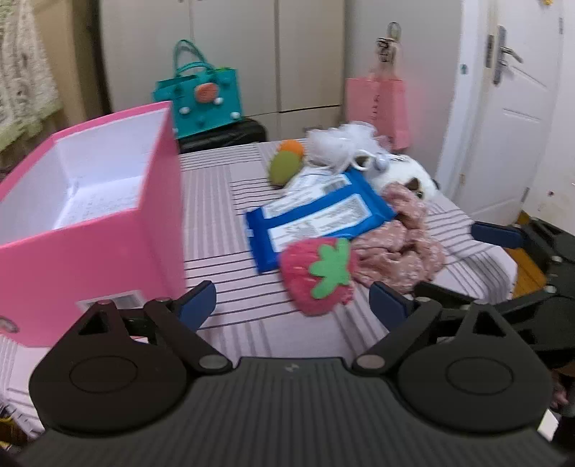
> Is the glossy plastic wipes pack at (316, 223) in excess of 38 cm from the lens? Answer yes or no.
no
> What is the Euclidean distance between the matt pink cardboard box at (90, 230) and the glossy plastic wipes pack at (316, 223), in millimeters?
approximately 184 mm
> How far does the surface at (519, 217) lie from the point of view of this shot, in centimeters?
approximately 126.5 cm
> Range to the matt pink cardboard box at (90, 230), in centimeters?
approximately 10.6 cm
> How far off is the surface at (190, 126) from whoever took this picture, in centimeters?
approximately 84.5 cm
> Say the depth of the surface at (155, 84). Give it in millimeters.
approximately 832 mm
